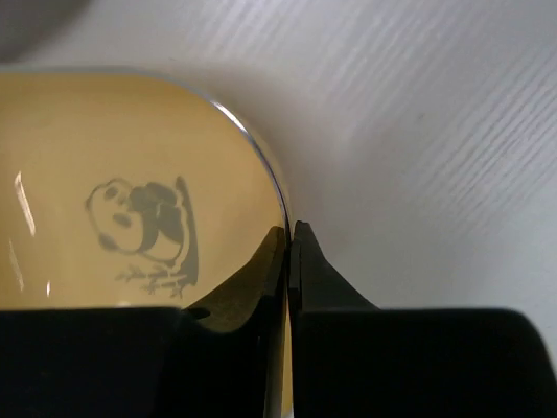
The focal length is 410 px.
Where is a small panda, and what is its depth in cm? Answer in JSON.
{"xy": [144, 222], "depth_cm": 16.9}
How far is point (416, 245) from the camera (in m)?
0.17
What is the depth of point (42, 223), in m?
0.17
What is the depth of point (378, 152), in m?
0.16
